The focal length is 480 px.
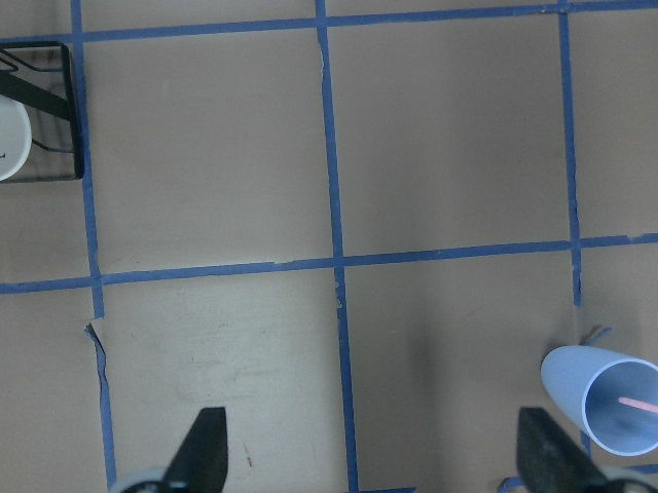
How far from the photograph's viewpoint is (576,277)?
48.6 cm

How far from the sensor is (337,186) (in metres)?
0.478

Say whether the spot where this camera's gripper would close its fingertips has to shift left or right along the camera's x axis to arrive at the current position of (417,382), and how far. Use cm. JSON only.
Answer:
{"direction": "right", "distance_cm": 7.4}

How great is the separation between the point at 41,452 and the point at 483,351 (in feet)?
1.505

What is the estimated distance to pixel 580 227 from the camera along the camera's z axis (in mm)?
485

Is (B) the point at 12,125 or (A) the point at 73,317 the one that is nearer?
(B) the point at 12,125

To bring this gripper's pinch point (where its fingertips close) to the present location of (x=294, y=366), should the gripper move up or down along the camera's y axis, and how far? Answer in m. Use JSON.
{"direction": "down", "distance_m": 0.064}

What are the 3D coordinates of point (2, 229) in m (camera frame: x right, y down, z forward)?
(-0.328, -0.016, 0.470)

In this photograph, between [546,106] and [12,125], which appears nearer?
[12,125]

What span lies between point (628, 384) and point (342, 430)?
0.897 feet

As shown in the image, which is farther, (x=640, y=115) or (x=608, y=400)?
(x=640, y=115)

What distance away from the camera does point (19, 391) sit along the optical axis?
0.475m

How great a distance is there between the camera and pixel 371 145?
1.569 ft

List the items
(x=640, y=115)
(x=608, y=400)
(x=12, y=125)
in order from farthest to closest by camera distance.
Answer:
(x=640, y=115)
(x=608, y=400)
(x=12, y=125)

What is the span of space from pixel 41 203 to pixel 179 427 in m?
0.263

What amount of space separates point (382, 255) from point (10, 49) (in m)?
0.418

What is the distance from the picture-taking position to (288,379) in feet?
1.580

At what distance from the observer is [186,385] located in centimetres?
47.9

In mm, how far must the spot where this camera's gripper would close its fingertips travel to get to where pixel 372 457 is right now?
362

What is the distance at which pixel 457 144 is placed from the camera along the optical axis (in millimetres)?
480

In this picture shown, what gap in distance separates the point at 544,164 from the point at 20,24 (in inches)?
21.30

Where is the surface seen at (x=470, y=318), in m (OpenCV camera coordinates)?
(0.139, 0.075, 0.485)

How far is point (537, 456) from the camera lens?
0.433 feet

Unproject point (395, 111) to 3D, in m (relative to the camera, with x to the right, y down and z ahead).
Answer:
(0.062, -0.135, 0.478)

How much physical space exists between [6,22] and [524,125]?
20.70 inches

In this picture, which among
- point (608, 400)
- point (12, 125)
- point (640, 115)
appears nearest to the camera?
point (12, 125)

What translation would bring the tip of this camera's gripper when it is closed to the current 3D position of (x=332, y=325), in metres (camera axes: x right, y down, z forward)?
(-0.013, 0.022, 0.321)
